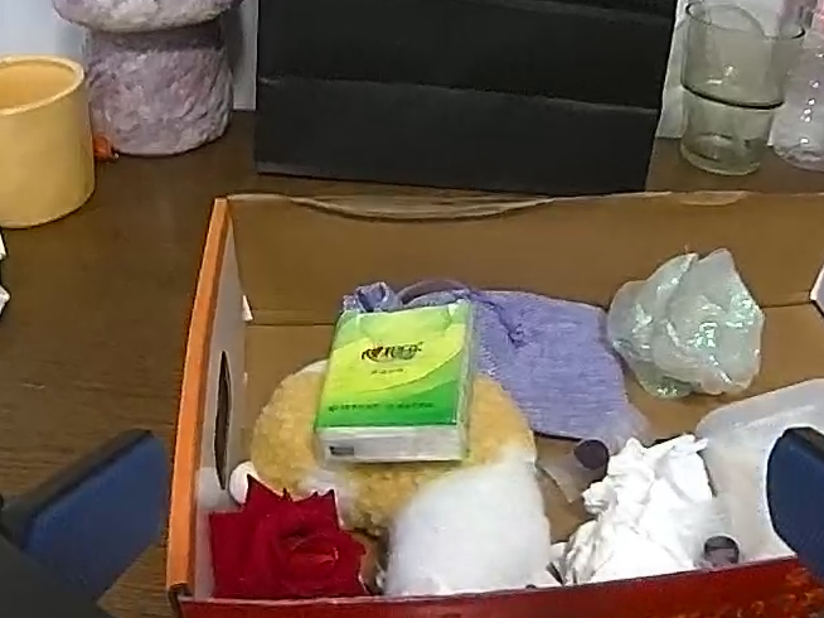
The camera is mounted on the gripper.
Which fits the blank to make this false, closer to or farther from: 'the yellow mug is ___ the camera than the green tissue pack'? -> Closer to
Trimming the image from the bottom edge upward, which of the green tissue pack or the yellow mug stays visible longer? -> The yellow mug
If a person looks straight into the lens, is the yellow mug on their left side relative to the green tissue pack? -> No
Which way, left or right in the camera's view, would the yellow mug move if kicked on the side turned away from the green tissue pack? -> Right
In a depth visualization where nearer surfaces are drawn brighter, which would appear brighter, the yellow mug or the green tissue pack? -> The green tissue pack
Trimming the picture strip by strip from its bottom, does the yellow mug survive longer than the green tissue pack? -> Yes
